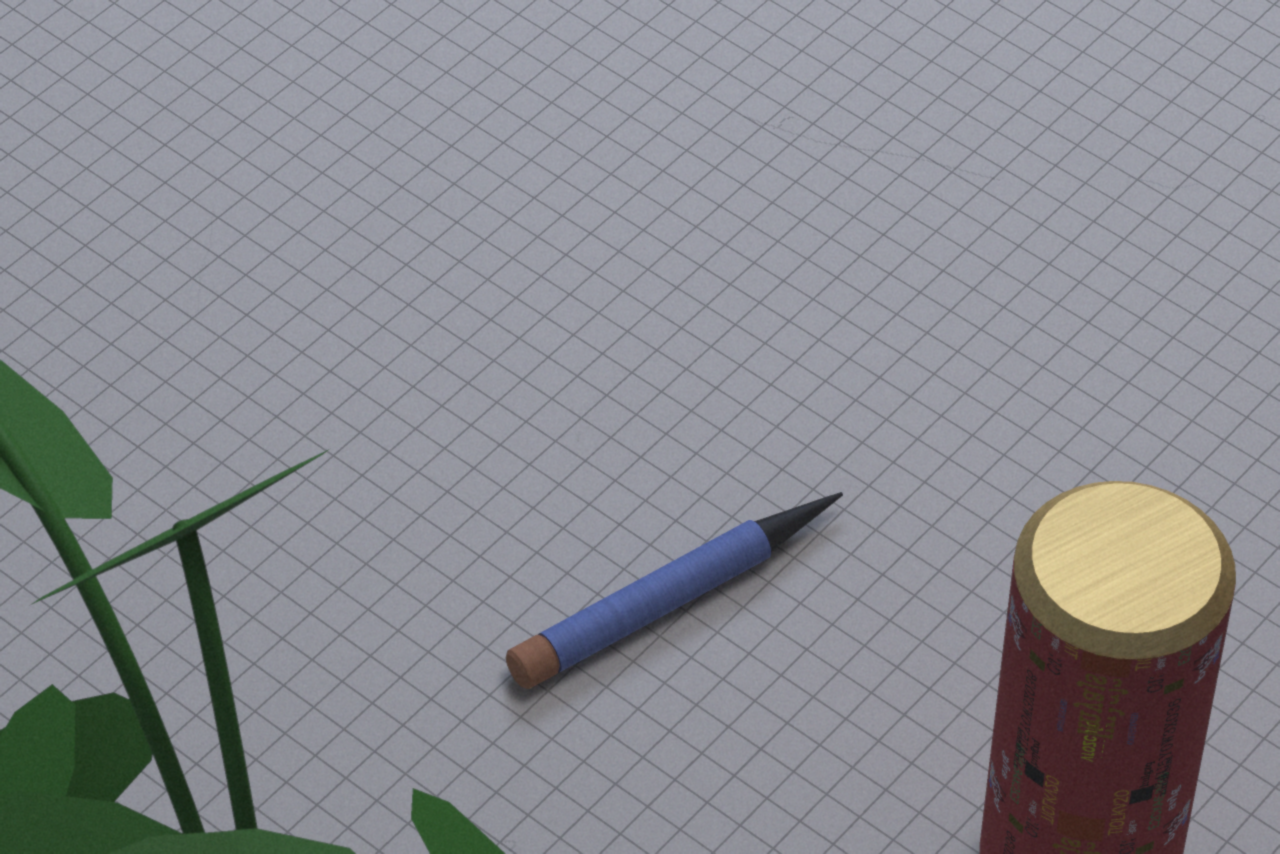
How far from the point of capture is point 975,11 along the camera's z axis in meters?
1.213

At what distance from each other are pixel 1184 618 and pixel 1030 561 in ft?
0.128

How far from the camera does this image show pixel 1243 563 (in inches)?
42.15

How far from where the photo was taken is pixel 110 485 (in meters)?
0.692

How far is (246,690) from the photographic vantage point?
3.424 feet

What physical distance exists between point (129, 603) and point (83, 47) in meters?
0.223

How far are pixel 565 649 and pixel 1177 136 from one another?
27.8 centimetres

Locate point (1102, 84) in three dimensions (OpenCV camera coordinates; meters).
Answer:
(0.146, -0.108, 1.192)

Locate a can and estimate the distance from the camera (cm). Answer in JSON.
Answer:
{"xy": [1107, 673], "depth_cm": 89.6}

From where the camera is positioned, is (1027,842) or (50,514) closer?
(50,514)

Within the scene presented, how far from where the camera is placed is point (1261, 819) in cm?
101.6

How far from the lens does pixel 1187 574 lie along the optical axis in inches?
35.43

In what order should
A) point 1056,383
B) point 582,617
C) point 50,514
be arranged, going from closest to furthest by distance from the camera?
1. point 50,514
2. point 582,617
3. point 1056,383

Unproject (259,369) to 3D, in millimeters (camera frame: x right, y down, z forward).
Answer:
(-112, -17, 1118)

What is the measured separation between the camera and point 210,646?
65.6 centimetres

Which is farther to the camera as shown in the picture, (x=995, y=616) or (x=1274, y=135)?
(x=1274, y=135)

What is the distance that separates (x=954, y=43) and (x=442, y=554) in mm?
257

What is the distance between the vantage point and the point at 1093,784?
36.66 inches
